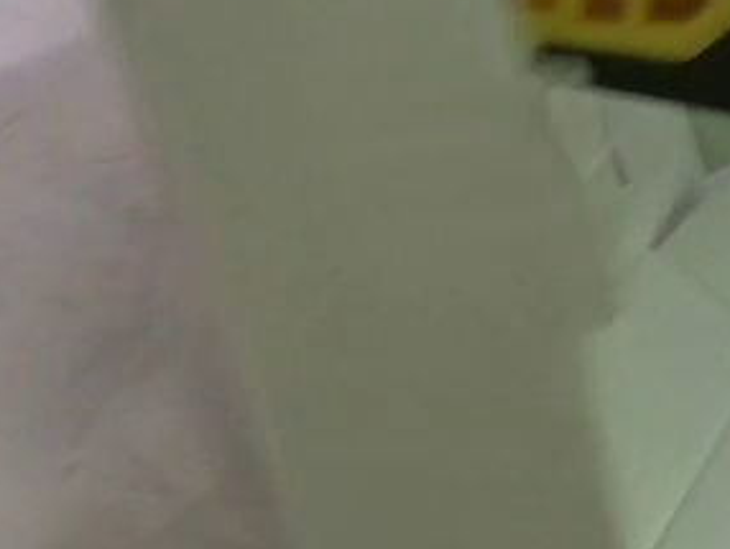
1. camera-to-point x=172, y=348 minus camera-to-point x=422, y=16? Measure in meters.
Roughly 0.089 m
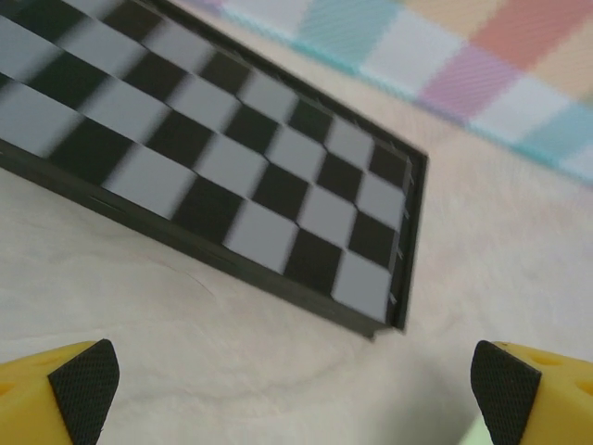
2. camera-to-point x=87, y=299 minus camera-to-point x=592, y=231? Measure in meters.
Roughly -0.264 m
